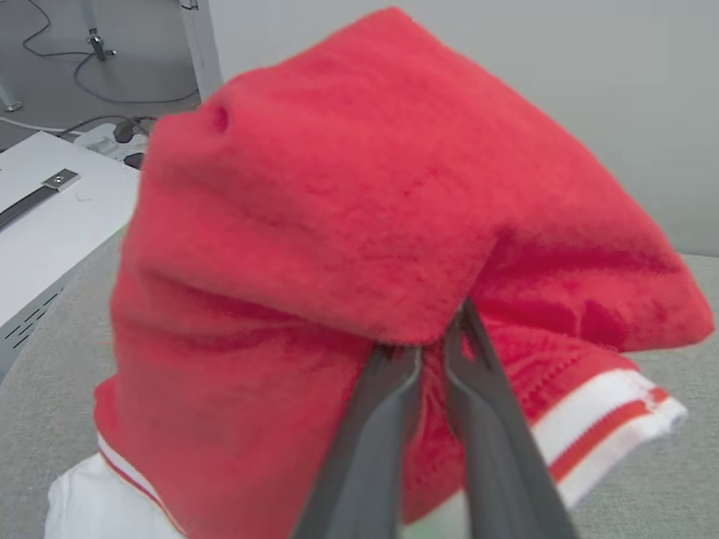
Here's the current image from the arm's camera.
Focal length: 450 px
measured distance the surface at x=32, y=152 to the surface at x=10, y=290: 242 mm
z offset the surface at x=169, y=21 from the surface at x=10, y=252: 720 mm
the surface at x=72, y=384 depth from viewpoint: 271 mm
the surface at x=710, y=103–the surface at x=72, y=384 distance: 593 mm
range the surface at x=652, y=507 to the surface at x=10, y=252: 654 mm
the surface at x=652, y=507 range from camera: 219 mm
depth to the surface at x=710, y=103: 421 mm
